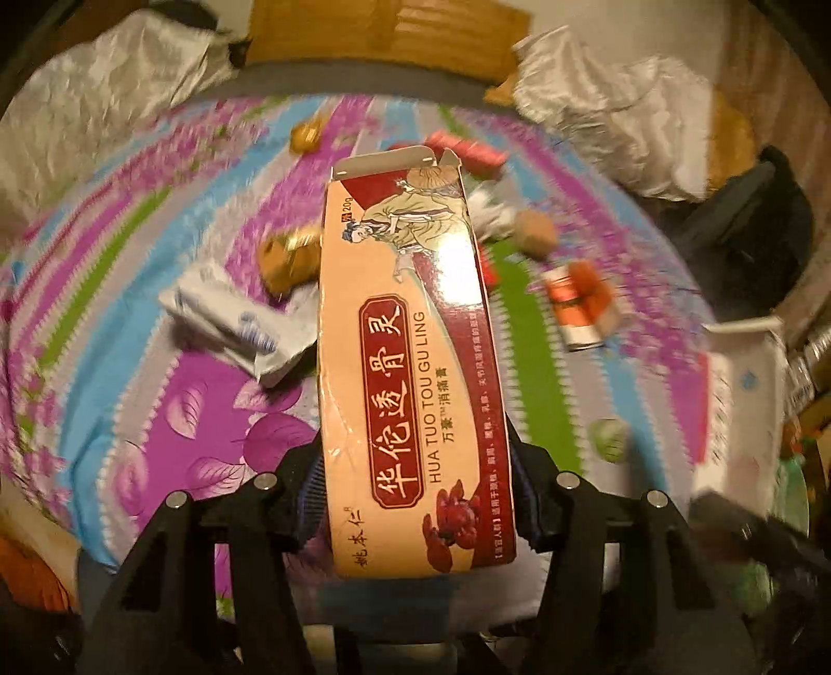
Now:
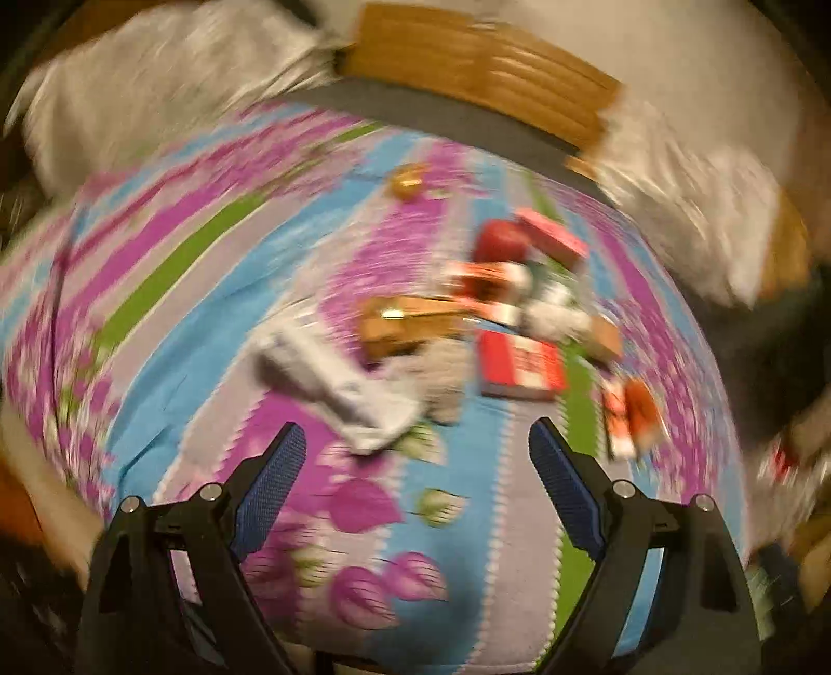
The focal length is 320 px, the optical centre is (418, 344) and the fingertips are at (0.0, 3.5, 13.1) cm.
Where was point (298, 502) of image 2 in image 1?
[221, 453]
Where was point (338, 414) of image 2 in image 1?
[243, 353]
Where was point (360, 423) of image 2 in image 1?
[259, 353]
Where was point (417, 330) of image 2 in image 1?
[318, 255]
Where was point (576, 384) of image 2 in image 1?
[511, 280]
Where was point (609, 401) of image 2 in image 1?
[555, 292]
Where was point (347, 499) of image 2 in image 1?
[264, 438]
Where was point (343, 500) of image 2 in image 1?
[260, 440]
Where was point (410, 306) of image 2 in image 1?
[305, 232]
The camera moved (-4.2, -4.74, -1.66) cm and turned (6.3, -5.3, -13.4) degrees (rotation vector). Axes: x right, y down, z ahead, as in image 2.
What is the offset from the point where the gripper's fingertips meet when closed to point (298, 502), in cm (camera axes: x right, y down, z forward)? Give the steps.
Match in image 1: (221, 453)
Lens distortion: too large to triangulate
Estimated depth ≈ 17.6 cm
Right of the camera ≈ -7.7 cm
Down from the camera ≈ 10.2 cm
Offset = (right, down, depth) - fingertips = (-7.7, 10.2, 17.6) - (0.0, 3.5, 13.1) = (-7.7, 6.7, 4.5) cm
Between the fingers? no
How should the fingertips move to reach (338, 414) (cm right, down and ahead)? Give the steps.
Match in image 1: (243, 353)
Lens distortion: too large to triangulate
Estimated depth ≈ 21.9 cm
Right of the camera ≈ -5.7 cm
Down from the camera ≈ 5.1 cm
Offset = (right, down, depth) - fingertips = (-5.7, 5.1, 21.9) - (0.0, 3.5, 13.1) = (-5.7, 1.6, 8.8) cm
Between the fingers? no
